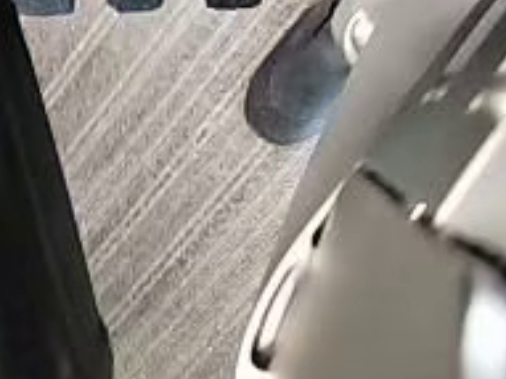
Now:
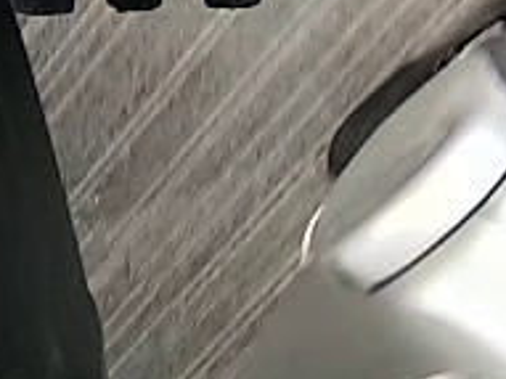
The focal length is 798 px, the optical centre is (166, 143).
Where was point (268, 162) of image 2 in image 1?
[162, 143]
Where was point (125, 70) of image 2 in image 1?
hidden
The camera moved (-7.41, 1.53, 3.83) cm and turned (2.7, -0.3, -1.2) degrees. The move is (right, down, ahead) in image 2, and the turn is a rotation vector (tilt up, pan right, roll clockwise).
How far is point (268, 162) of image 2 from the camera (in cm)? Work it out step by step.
In image 1: (162, 143)
Lens distortion: small
Corrected for the turn = (162, 143) rotated by (-2.7, 0.3, 1.2) degrees = (166, 181)
Parallax in x = 166 − 268 = -102 px
Pixels from centre = 166 − 166 = 0 px
Depth = (focal length × move right − pixels from centre × move ahead) / parallax = (798 × (-7.41) − 0 × 3.83) / (-102) = (-5913.18 − 0) / (-102) = -5913.18 / (-102) = 58.0 cm
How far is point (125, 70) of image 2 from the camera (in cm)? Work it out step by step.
In image 1: hidden, so can't triangulate
Estimated depth ≈ 58.9 cm
